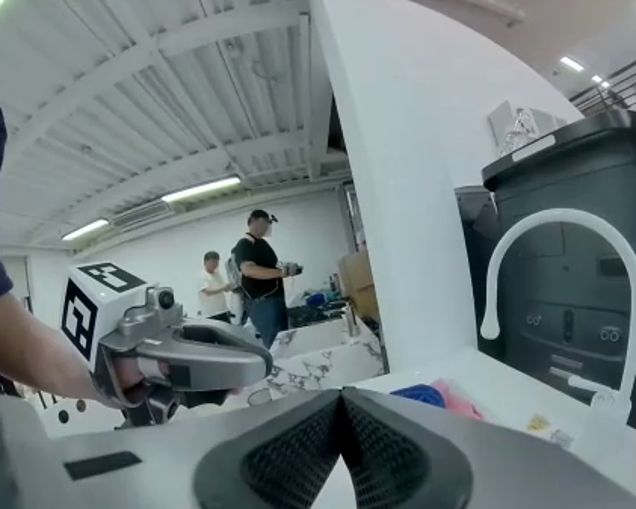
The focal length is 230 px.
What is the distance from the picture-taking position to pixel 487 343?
66.9 cm

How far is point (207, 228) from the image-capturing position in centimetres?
392.8

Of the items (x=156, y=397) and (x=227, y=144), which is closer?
(x=156, y=397)

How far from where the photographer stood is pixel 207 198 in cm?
401.1

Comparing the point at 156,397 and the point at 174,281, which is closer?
the point at 156,397

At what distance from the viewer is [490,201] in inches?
34.43

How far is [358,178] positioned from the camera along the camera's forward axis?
0.70m

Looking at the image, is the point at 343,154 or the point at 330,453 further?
the point at 343,154

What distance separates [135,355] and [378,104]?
71.9 cm

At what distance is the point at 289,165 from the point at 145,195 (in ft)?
7.51

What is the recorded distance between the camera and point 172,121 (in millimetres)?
2094

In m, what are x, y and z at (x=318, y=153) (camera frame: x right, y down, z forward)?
(-0.015, -1.345, 2.963)

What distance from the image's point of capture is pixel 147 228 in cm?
376.5

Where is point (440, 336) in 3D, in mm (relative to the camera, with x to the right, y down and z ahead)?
(331, 218, 543)

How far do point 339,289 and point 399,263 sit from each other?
154.5cm

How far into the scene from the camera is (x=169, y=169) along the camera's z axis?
2.82m

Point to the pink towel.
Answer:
[463, 408]

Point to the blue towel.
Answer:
(420, 396)

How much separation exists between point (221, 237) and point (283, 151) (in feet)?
6.03
